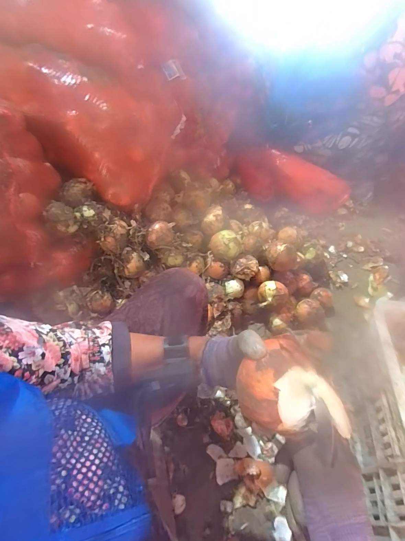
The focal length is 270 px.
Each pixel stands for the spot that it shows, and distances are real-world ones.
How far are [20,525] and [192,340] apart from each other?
240 millimetres

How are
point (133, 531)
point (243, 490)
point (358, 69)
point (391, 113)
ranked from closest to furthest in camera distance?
point (133, 531) → point (243, 490) → point (358, 69) → point (391, 113)

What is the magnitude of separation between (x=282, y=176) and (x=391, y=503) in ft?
4.024

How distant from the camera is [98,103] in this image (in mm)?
663

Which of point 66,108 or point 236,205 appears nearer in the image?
point 66,108

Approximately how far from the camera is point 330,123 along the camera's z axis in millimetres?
1150

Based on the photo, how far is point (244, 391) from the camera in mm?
271

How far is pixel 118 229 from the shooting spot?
741 mm

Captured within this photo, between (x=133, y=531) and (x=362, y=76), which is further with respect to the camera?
(x=362, y=76)

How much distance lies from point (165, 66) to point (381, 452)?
38.04 inches

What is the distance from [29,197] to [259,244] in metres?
0.645

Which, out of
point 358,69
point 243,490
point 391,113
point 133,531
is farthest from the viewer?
point 391,113

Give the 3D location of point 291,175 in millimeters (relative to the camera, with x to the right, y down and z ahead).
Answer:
(429, -457, 1300)

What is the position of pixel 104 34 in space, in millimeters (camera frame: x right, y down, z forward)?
(-243, -586, 668)

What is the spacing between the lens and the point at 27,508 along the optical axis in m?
0.192

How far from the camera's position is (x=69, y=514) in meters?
0.213

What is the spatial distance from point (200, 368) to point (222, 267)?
52.9cm

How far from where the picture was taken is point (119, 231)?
2.444 ft

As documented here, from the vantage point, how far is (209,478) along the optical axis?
2.091ft

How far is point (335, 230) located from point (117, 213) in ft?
3.109

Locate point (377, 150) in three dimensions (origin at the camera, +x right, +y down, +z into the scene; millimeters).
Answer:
(829, -570, 1278)

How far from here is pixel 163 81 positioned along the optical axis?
0.753 m

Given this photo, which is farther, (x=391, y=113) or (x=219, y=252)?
(x=391, y=113)
